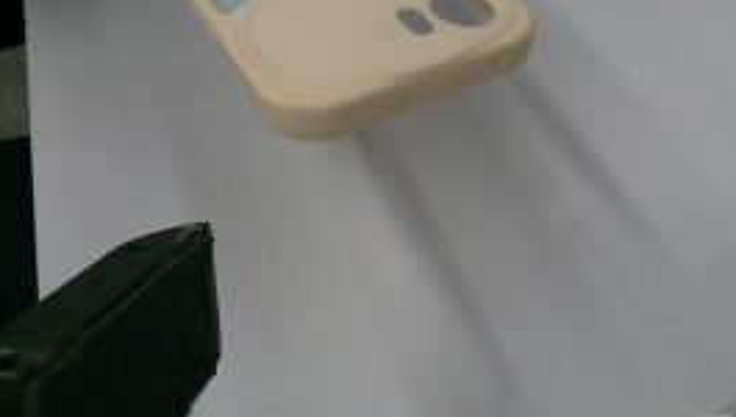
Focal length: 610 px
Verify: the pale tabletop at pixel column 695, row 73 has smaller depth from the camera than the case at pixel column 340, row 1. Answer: no
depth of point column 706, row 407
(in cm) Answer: That's 18.3 centimetres.
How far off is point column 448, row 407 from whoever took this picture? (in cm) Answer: Point column 448, row 407 sits about 20.3 centimetres away.
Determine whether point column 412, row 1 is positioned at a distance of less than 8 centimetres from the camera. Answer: no
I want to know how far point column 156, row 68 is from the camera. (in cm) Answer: About 33.8 centimetres from the camera.
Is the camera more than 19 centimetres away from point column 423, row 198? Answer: yes
